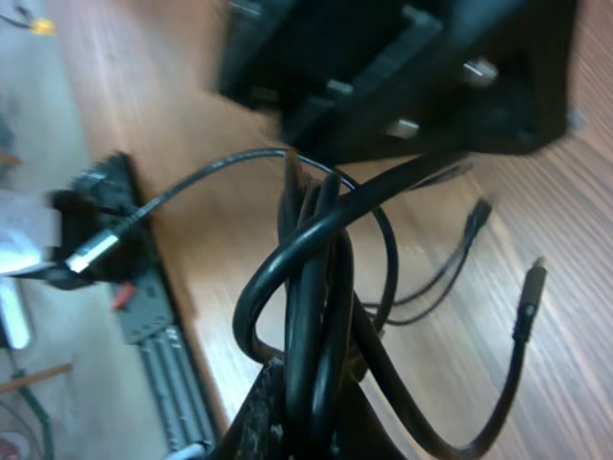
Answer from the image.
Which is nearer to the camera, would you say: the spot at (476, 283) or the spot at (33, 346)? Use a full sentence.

Of the two, the spot at (476, 283) and the spot at (33, 346), the one nearest the camera is the spot at (476, 283).

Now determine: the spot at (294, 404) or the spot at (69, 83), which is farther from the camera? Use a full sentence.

As for the spot at (294, 404) and the spot at (69, 83), the farther away is the spot at (69, 83).

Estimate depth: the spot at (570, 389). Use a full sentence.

Judging by eye, the spot at (570, 389) is 361 millimeters from the camera.

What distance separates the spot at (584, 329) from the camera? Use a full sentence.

Relative to the camera, the spot at (584, 329) sits at a depth of 366 millimeters.

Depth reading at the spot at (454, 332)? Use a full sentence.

In camera coordinates, the spot at (454, 332) has a depth of 401 millimeters.

